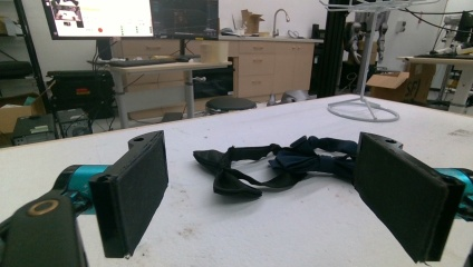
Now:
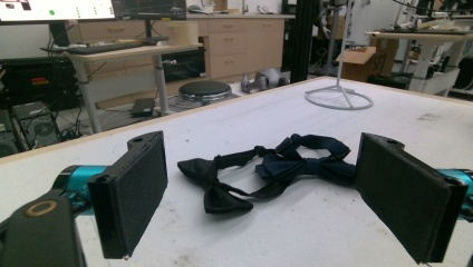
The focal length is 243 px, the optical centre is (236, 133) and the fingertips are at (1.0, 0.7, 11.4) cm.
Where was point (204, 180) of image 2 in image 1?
[216, 167]
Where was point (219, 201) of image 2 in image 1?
[228, 184]
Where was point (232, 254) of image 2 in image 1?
[236, 232]
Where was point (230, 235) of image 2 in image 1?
[236, 216]
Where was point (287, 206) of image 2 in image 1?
[296, 197]
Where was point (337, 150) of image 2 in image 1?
[354, 151]
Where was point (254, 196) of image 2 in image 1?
[265, 185]
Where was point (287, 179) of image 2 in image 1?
[298, 172]
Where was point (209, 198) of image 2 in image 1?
[218, 180]
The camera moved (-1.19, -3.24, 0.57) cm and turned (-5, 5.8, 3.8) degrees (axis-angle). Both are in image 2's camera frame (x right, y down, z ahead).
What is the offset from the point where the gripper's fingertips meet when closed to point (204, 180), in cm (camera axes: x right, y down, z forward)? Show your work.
Same point in image 1: (216, 167)
Lens distortion: small
Corrected for the turn = (216, 167) rotated by (5, -5.8, -3.8) degrees = (193, 148)
Disparity in y = 148 − 180 = -32 px
Pixels from centre = 148 − 133 = 15 px
Depth = (focal length × move down − pixels from centre × move ahead) ÷ disparity = (243 × (-3.24) − 15 × 0.57) ÷ (-32) = (-787.32 − 8.55) ÷ (-32) = -795.87 ÷ (-32) = 24.9 cm
Right of the camera = (x − centre x) × depth ÷ focal length = (204 − 236) × 24.9 ÷ 243 = -3.3 cm
Down from the camera = (y − centre y) × depth ÷ focal length = (180 − 133) × 24.9 ÷ 243 = 4.8 cm
Offset = (right, down, depth) − fingertips = (-3.3, 4.8, 24.9) − (1.0, 0.7, 11.4) = (-4.3, 4.1, 13.5) cm
Would the fingertips close on that exact spot? no
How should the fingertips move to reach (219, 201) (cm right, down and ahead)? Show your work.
Same point in image 1: (228, 184)
Lens distortion: small
Corrected for the turn = (228, 184) rotated by (5, -5.8, -3.8) degrees = (206, 164)
Disparity in y = 164 − 201 = -37 px
Pixels from centre = 164 − 133 = 31 px
Depth = (focal length × move down − pixels from centre × move ahead) ÷ disparity = (243 × (-3.24) − 31 × 0.57) ÷ (-37) = (-787.32 − 17.67) ÷ (-37) = -804.99 ÷ (-37) = 21.8 cm
Right of the camera = (x − centre x) × depth ÷ focal length = (219 − 236) × 21.8 ÷ 243 = -1.5 cm
Down from the camera = (y − centre y) × depth ÷ focal length = (201 − 133) × 21.8 ÷ 243 = 6.1 cm
Offset = (right, down, depth) − fingertips = (-1.5, 6.1, 21.8) − (1.0, 0.7, 11.4) = (-2.5, 5.4, 10.4) cm
Would the fingertips close on that exact spot? no
